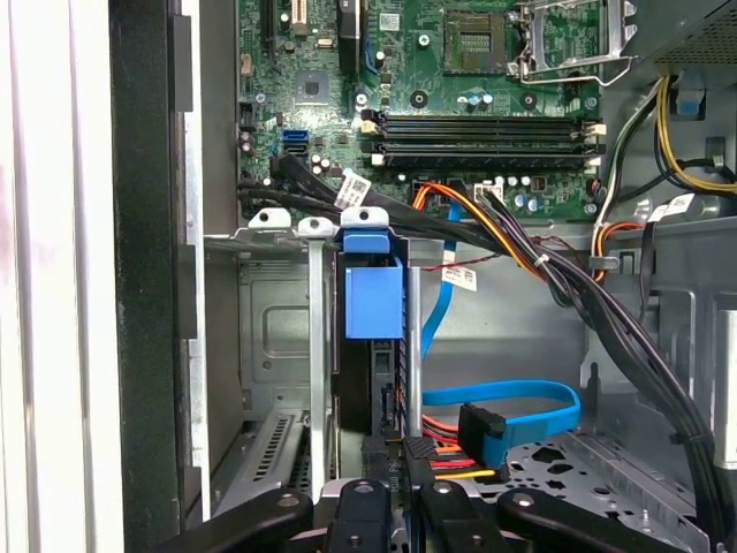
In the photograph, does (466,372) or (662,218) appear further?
(466,372)

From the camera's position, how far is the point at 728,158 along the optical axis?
32.7 centimetres

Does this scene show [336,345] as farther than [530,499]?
Yes

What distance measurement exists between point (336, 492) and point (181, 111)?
5.08 inches

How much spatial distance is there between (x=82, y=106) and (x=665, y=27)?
375mm

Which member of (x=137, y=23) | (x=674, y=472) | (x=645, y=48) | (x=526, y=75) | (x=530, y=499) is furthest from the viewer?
(x=526, y=75)

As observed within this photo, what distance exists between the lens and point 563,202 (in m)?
0.315

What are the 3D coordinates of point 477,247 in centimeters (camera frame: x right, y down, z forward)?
(6.9, -2.2, 28.4)

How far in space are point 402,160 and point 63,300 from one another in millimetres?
254

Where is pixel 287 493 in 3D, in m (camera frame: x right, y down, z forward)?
(-0.020, 0.052, 0.113)

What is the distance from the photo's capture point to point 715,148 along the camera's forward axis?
0.327 m

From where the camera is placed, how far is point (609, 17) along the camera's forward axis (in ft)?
0.966

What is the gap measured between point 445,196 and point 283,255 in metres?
0.115

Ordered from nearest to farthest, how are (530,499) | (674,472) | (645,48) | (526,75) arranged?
(530,499), (674,472), (645,48), (526,75)

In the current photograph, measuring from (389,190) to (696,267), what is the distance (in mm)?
178

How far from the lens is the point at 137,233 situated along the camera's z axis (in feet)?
0.483

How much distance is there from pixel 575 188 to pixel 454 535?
0.282m

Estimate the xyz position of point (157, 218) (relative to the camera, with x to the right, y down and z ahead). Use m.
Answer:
(-0.068, -0.021, 0.148)

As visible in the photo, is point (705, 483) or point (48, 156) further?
point (48, 156)

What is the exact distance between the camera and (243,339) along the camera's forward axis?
31.8 cm

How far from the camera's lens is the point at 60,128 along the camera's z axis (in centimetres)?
31.5

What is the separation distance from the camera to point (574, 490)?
241 millimetres

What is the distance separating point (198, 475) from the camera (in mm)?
160
